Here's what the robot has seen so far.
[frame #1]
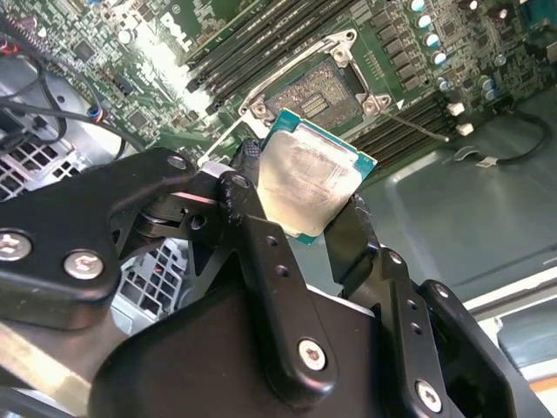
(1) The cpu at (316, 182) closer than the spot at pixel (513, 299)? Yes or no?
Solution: yes
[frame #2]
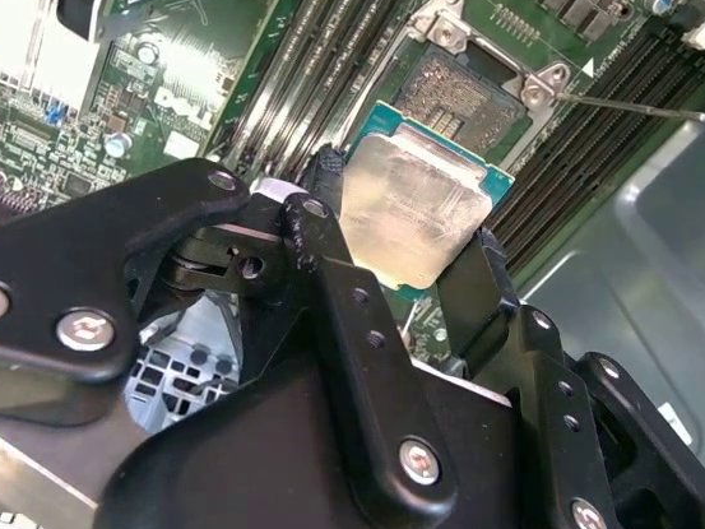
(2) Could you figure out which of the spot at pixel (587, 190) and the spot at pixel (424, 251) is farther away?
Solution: spot at pixel (587, 190)
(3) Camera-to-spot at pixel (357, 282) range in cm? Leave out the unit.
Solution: 9.0
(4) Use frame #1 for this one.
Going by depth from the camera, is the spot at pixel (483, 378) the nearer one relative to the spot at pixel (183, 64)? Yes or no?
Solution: yes
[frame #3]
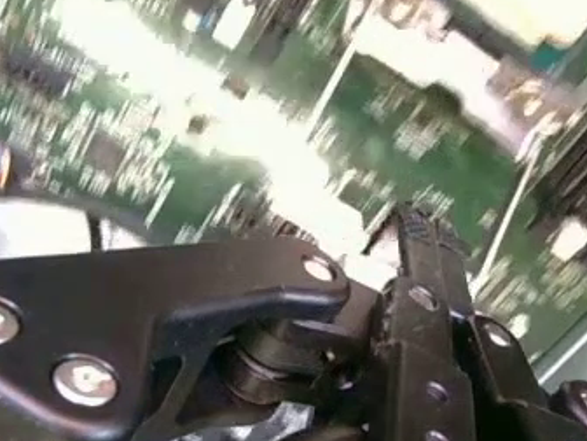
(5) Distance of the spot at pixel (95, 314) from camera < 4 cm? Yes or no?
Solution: no
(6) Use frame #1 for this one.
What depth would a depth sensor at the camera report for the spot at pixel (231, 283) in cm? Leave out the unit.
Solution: 7.9
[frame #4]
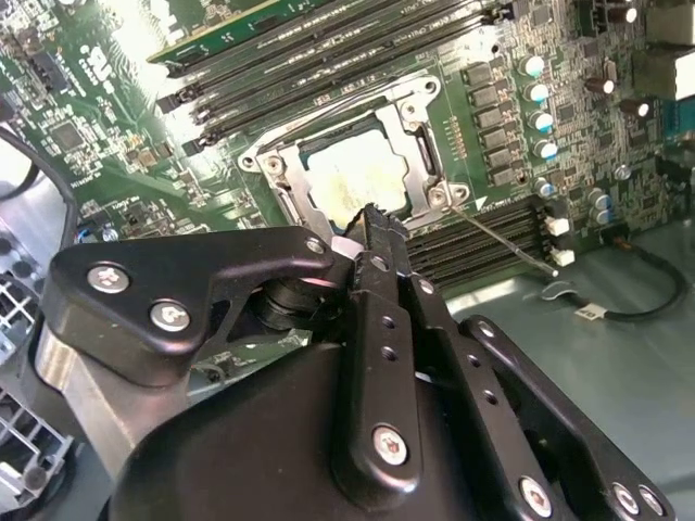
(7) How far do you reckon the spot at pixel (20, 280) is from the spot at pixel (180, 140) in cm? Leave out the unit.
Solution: 13.8
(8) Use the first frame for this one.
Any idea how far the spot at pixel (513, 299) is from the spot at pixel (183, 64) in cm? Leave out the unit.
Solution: 25.5
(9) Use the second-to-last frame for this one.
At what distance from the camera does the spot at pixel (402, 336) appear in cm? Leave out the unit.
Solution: 10.9
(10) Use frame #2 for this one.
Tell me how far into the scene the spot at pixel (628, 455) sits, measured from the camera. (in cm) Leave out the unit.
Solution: 9.7
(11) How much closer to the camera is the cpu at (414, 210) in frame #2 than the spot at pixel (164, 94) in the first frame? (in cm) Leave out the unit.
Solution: 12.2
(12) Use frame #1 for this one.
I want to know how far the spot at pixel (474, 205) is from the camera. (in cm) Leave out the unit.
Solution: 23.3
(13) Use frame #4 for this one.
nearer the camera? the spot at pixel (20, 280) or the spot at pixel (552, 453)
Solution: spot at pixel (552, 453)
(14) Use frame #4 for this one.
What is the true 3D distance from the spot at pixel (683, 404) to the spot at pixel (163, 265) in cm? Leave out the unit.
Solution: 18.9
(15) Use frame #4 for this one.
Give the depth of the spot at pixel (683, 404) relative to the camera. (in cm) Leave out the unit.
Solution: 16.1
